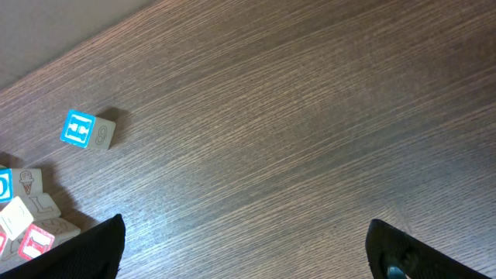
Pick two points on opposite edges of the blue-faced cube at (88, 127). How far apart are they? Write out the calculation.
Real span ≈ 3.0 cm
Edges: (82, 148), (92, 116)
Apparent span = √((92 − 82)² + (148 − 116)²) = 34 px
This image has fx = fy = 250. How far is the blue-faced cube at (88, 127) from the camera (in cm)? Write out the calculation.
Depth = focal length × real span ÷ apparent span = 250 × 3.0 ÷ 34 = 22.1 cm
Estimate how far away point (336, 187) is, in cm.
21.9
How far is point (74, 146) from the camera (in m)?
0.26
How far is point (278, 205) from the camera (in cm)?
22.5
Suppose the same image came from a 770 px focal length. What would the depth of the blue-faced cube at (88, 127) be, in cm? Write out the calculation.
Depth = focal length × real span ÷ apparent span = 770 × 3.0 ÷ 34 = 67.9 cm
